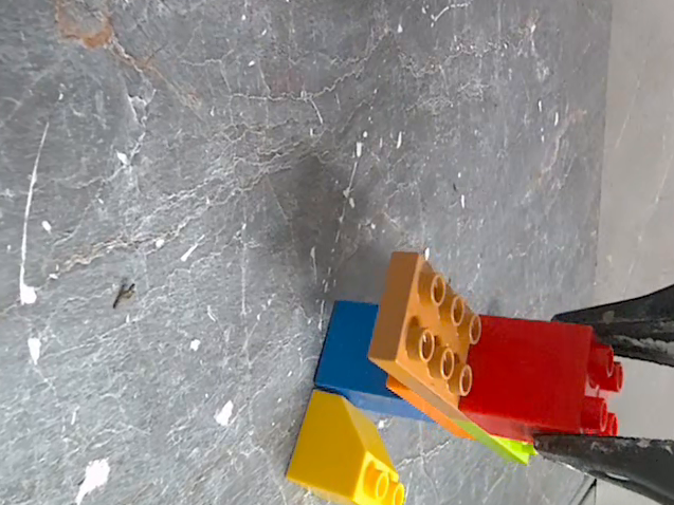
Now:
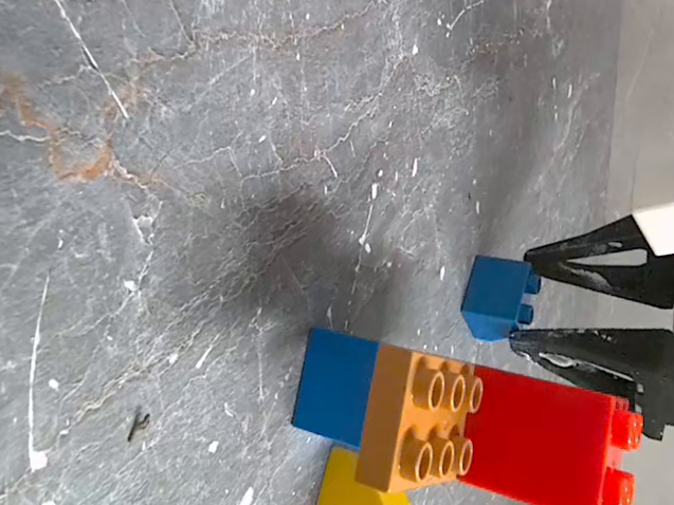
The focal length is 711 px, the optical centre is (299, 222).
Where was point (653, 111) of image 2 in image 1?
[641, 159]
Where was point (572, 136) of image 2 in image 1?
[560, 164]
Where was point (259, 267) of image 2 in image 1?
[245, 184]
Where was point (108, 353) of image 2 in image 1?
[98, 215]
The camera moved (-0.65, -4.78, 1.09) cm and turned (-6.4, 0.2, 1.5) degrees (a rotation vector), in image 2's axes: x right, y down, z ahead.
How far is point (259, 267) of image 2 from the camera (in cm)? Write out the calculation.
Same point in image 1: (245, 184)
Lens distortion: small
Without the rotation = (245, 184) rotated by (6.4, -0.2, -1.5) degrees = (240, 105)
Shift in y = 105 − 267 = -162 px
Pixels from centre = 105 − 222 = -117 px
Depth = (focal length × move down − pixels from centre × move ahead) / shift = (711 × (-4.78) − (-117) × 1.09) / (-162) = (-3398.58 − (-127.53)) / (-162) = -3271.05 / (-162) = 20.2 cm
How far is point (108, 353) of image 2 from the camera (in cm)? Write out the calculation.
Same point in image 1: (98, 215)
Lens distortion: small, but non-square pixels can throw off triangulation
Depth by eye ≈ 16.2 cm
